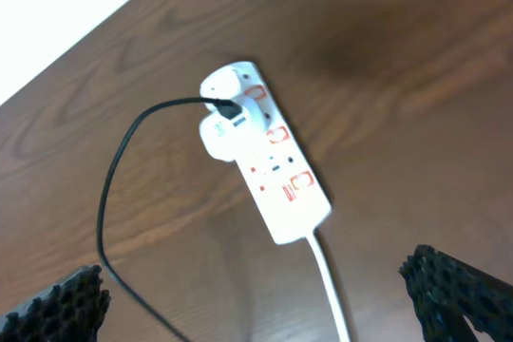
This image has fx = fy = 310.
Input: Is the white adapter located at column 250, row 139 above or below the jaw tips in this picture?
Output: above
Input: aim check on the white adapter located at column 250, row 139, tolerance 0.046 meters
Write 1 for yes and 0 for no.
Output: 1
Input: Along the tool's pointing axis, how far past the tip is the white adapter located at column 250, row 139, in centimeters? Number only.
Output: 22.2
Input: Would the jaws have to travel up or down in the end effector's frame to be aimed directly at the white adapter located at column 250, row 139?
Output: down
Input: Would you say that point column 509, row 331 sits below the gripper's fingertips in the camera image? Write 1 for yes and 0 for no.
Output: 1
